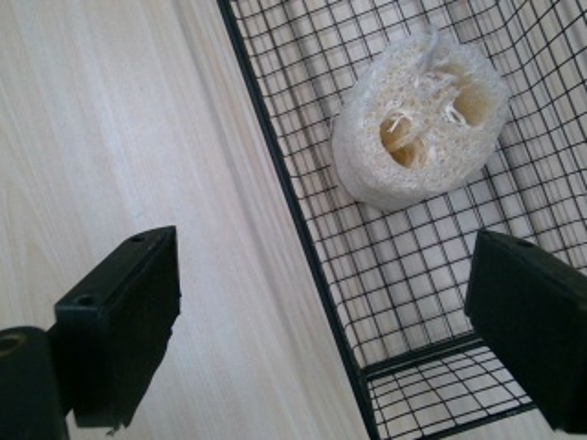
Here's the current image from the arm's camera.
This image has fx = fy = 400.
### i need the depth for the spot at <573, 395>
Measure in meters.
About 0.07 m.

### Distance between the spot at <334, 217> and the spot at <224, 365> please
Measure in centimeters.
About 11 cm.

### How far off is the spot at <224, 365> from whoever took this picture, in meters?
About 0.24 m.

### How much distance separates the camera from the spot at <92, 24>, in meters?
About 0.25 m.

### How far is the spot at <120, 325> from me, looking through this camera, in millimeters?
About 67 mm.

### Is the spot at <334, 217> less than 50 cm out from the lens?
Yes.

